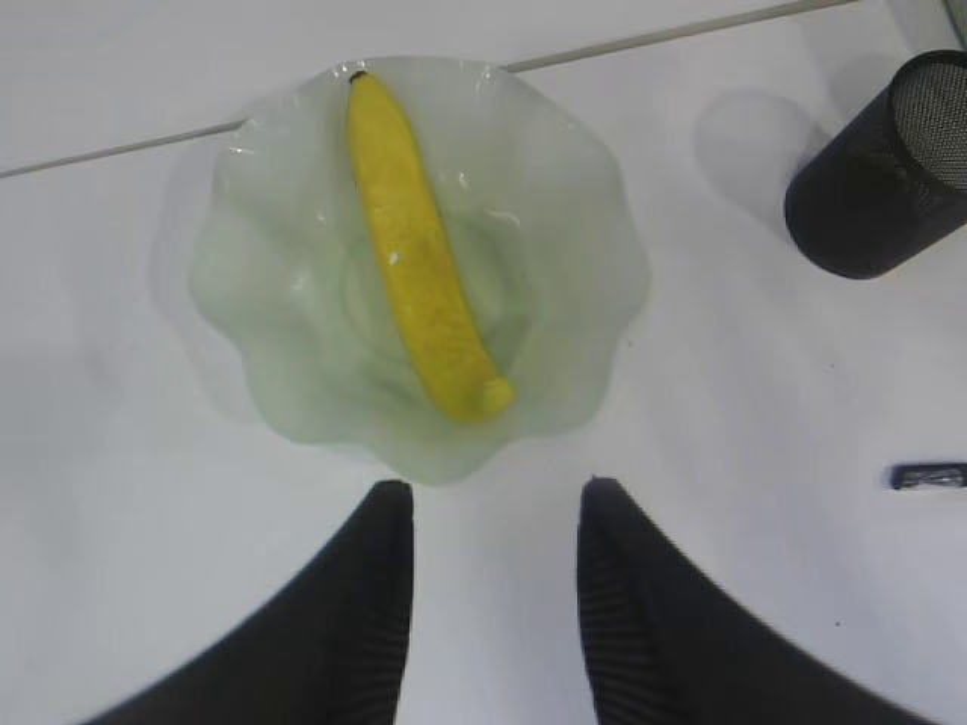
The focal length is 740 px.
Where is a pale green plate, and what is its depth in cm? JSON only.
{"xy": [529, 189], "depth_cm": 41.2}
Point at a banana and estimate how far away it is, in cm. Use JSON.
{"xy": [461, 378], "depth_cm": 34.0}
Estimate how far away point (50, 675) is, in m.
0.335
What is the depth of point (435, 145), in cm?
40.9
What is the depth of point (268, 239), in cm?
38.2
